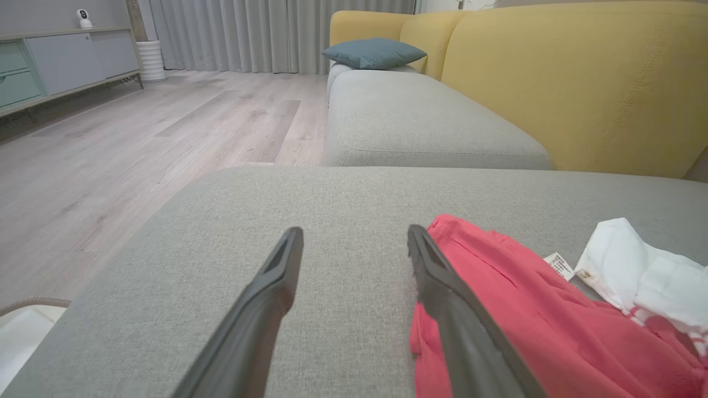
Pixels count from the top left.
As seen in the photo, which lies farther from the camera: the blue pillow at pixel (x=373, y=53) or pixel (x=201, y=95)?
Pixel (x=201, y=95).
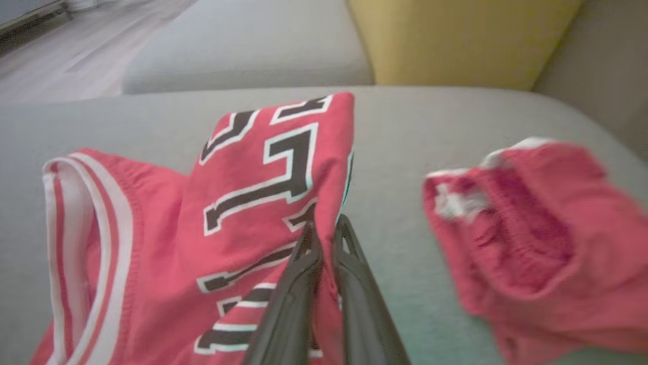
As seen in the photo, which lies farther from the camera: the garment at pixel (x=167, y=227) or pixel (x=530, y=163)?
Pixel (x=530, y=163).
